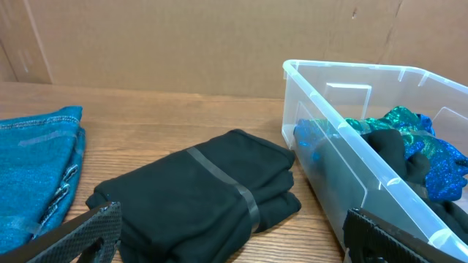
> How far must I push the gripper forward so the fingertips line up with the container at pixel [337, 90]? Give it in millimeters.
371 millimetres
> How far past the fingertips, in the pointing direction, is the sparkly blue garment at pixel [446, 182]? Give it in millimeters.
177 millimetres
> In gripper-forward terms, how far away is the blue fabric at pixel [41, 138] from the tips? Give it in millimeters.
217 millimetres
> gripper to the container: go left or go right?
right
